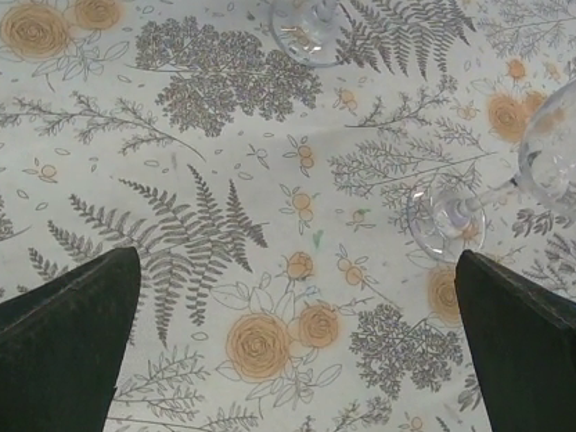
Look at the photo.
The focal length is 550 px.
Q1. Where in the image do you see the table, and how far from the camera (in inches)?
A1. 294,266, 13.8 inches

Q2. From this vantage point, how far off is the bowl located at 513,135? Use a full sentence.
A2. I can't find the bowl in this picture.

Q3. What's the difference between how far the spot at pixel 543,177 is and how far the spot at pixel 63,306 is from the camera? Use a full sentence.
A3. Behind the spot at pixel 63,306, at a greater camera distance, sits the spot at pixel 543,177, by 6.9 inches.

